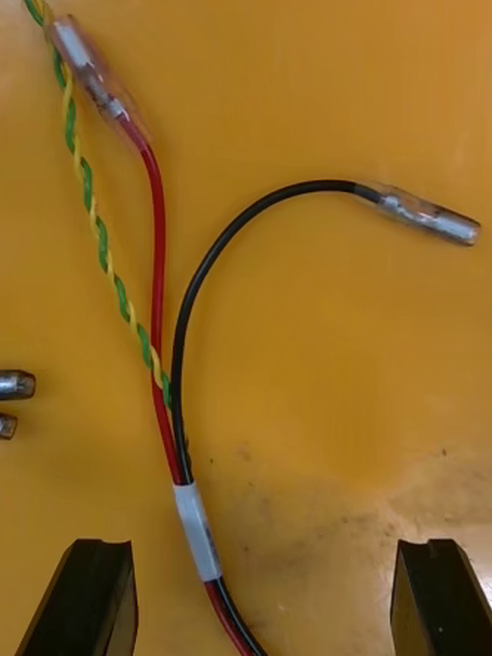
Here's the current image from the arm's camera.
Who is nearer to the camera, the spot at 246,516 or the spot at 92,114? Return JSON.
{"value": "spot at 92,114"}
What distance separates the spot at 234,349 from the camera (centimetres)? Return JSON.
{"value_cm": 11.1}
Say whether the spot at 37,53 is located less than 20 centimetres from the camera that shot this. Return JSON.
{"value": true}
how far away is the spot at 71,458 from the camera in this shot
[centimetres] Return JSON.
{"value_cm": 11.9}
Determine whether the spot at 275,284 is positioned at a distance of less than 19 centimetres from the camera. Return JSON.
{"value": true}
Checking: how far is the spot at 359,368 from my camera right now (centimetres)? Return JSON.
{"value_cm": 11.2}
